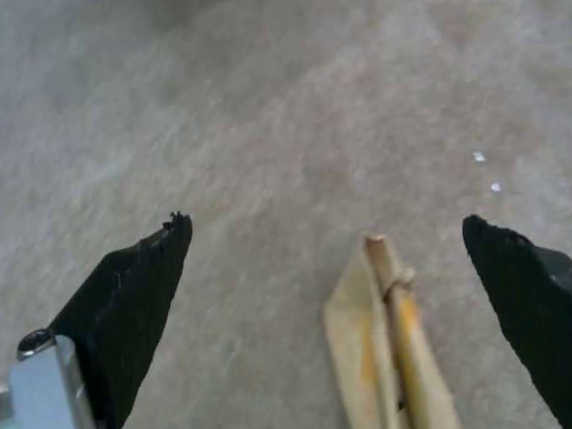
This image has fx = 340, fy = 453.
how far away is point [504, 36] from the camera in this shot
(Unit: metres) 0.423 metres
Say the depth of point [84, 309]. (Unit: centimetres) 7.9 centimetres
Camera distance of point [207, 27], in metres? 0.412 metres
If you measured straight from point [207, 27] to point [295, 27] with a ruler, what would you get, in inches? 4.2 inches
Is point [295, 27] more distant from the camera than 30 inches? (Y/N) N
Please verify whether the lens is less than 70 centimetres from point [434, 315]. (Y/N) Y
